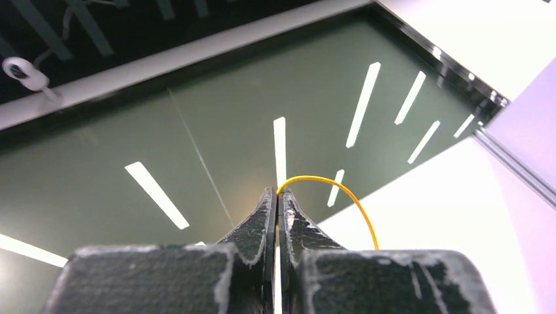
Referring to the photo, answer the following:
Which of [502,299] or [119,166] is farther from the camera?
[119,166]

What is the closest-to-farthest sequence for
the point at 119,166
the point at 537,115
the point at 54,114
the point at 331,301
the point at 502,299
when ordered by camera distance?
the point at 331,301 → the point at 502,299 → the point at 537,115 → the point at 119,166 → the point at 54,114

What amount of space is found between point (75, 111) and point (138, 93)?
228mm

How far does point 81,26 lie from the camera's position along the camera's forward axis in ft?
3.16

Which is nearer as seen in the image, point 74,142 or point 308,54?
point 74,142

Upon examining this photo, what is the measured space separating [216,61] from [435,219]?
997 millimetres

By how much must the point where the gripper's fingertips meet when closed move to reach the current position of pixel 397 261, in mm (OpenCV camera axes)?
(15, -7, -117)

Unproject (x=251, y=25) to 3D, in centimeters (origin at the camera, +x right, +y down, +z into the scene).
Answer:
(-14.1, -60.2, 127.8)

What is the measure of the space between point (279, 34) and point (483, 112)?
0.87m

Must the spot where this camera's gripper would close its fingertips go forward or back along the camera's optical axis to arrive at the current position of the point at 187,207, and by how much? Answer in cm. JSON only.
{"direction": "forward", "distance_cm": 71.1}

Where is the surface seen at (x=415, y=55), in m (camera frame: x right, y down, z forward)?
(0.584, -0.452, 1.238)

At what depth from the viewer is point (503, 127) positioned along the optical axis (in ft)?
2.78

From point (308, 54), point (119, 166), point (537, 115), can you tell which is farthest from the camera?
point (308, 54)

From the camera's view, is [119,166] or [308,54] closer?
[119,166]

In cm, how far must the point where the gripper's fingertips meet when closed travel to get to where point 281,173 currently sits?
77.1

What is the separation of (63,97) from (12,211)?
17.06 inches

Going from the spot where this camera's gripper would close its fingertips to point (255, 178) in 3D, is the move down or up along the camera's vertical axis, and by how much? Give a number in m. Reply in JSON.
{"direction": "down", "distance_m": 0.047}

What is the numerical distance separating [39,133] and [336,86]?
112.0 cm

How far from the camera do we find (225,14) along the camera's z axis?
1.19 metres

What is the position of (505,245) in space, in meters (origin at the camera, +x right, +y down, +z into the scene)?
(0.581, 0.229, 0.730)

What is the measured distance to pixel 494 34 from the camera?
3.528ft

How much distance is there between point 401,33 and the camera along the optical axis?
129.2 cm

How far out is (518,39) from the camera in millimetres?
1024

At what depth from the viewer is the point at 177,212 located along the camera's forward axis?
0.85m

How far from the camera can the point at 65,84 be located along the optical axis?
42.47 inches

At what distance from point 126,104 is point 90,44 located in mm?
240

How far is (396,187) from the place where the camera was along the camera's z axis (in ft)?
2.73
